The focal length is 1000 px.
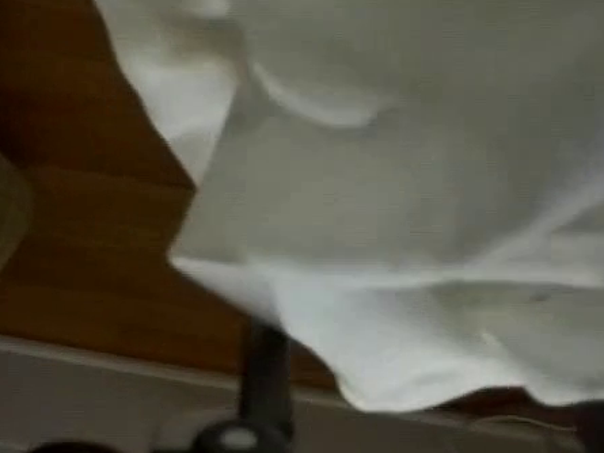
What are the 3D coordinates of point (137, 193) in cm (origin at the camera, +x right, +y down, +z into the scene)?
(-20.5, -4.1, 123.3)

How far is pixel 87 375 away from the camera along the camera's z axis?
138.7cm

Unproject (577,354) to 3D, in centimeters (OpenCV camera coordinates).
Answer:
(3.8, 1.8, 13.8)

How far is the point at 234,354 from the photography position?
1404 mm

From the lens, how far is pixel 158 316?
53.87 inches

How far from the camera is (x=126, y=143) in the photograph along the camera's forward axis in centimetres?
118.7

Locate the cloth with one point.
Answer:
(532,118)

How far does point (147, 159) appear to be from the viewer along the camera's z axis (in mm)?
1201

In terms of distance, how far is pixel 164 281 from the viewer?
1.327 meters

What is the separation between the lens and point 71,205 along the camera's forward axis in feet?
4.100

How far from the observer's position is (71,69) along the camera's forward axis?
1.130 metres

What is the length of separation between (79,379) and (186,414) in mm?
160

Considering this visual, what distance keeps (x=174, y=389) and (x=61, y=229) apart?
0.945 ft
